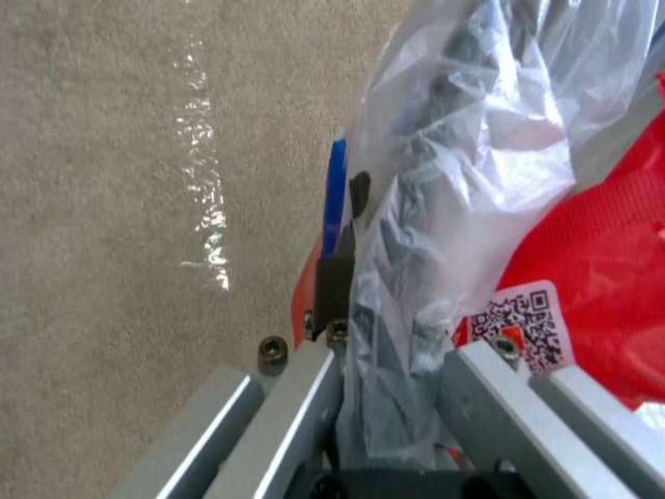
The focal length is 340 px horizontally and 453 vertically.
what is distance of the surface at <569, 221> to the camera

13.1cm

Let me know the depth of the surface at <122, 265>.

33.3cm

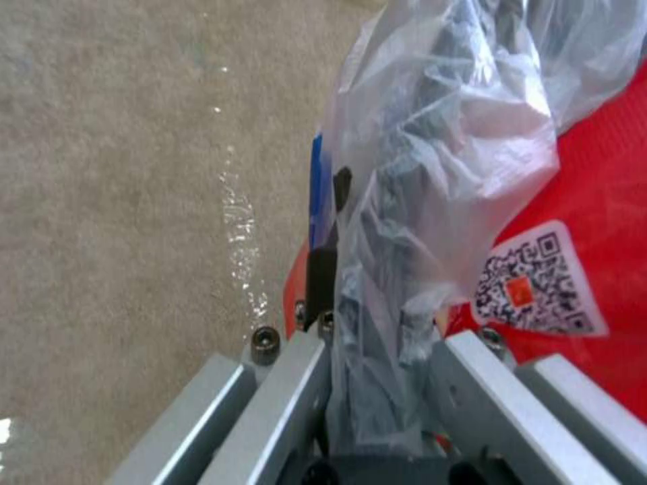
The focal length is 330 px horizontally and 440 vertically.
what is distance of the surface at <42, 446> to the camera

31.5cm

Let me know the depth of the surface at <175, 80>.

50.9cm

